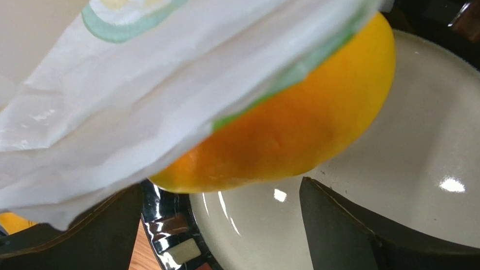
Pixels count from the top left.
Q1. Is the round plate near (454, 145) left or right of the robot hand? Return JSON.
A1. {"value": "right"}

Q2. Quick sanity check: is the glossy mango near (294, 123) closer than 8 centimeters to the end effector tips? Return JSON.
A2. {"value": true}

